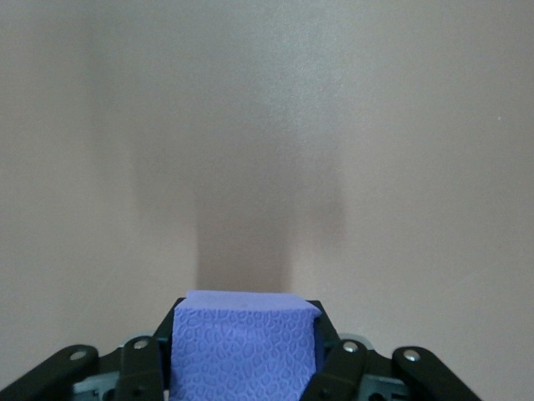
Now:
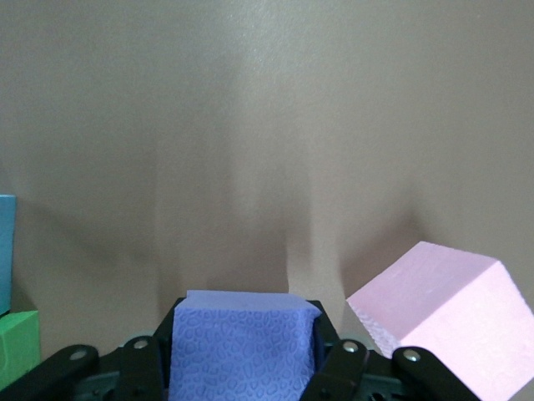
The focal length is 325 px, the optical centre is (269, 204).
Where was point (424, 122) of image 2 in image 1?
out of view
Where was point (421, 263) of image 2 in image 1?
out of view
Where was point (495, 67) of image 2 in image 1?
hidden
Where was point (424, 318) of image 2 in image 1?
out of view
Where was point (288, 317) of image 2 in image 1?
moved
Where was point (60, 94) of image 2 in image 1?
out of view
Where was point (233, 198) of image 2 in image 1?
out of view
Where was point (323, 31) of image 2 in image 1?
hidden
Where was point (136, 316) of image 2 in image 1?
out of view
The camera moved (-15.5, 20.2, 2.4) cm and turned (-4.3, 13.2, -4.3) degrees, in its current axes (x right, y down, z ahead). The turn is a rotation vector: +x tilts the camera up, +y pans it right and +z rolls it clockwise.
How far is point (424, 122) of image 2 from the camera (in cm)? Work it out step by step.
In image 1: out of view, so can't triangulate
Estimated depth ≈ 20.4 cm
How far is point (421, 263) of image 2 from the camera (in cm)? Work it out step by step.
In image 1: out of view, so can't triangulate
Estimated depth ≈ 18.5 cm
